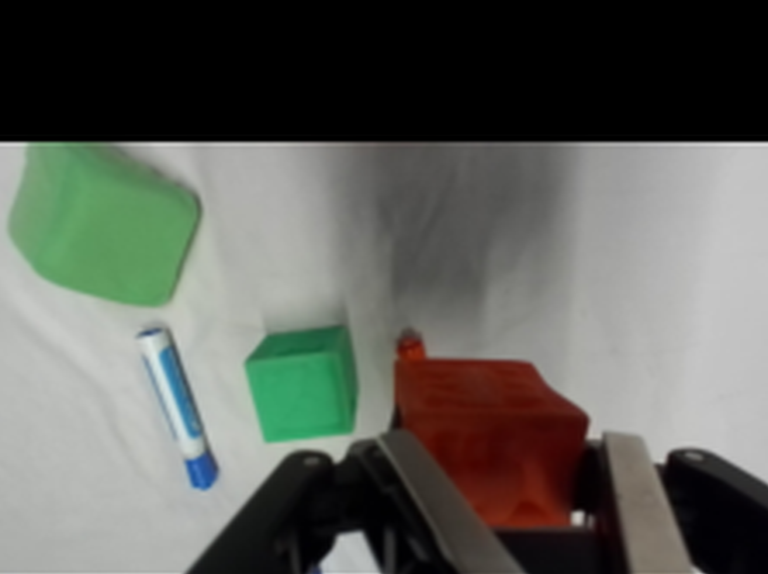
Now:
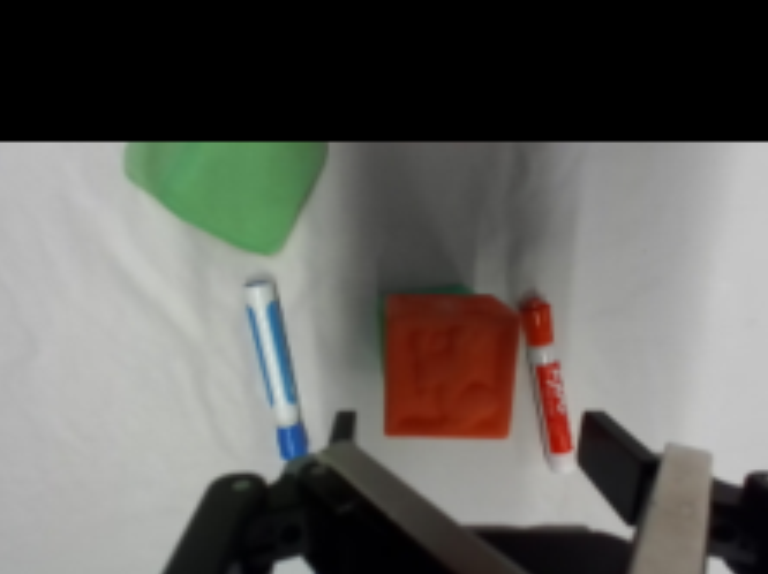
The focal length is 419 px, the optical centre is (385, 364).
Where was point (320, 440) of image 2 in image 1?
[229, 466]
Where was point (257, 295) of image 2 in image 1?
[150, 344]
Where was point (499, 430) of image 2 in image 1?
hidden
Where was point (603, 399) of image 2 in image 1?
hidden
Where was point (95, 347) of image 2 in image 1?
[10, 392]
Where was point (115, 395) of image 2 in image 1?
[35, 434]
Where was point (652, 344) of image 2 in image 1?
hidden
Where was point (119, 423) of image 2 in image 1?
[42, 458]
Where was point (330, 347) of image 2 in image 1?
[228, 385]
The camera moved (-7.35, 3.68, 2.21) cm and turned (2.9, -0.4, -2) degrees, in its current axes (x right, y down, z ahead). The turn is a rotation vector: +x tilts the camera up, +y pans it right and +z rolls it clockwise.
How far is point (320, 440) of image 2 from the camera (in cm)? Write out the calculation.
Same point in image 1: (229, 466)
Lens distortion: small
Corrected for the turn = (229, 466) rotated by (-2.9, 0.4, 2) degrees = (226, 483)
Parallax in x = 226 − 320 = -94 px
Pixels from centre = 226 − 385 = -159 px
Depth = (focal length × move right − pixels from centre × move ahead) / parallax = (419 × (-7.35) − (-159) × 2.21) / (-94) = (-3079.65 − (-351.39)) / (-94) = -2728.26 / (-94) = 29.0 cm
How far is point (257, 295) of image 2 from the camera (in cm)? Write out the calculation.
Same point in image 1: (150, 344)
Lens distortion: small
Corrected for the turn = (150, 344) rotated by (-2.9, 0.4, 2) degrees = (155, 357)
Parallax in x = 155 − 257 = -102 px
Pixels from centre = 155 − 385 = -230 px
Depth = (focal length × move right − pixels from centre × move ahead) / parallax = (419 × (-7.35) − (-230) × 2.21) / (-102) = (-3079.65 − (-508.3)) / (-102) = -2571.35 / (-102) = 25.2 cm
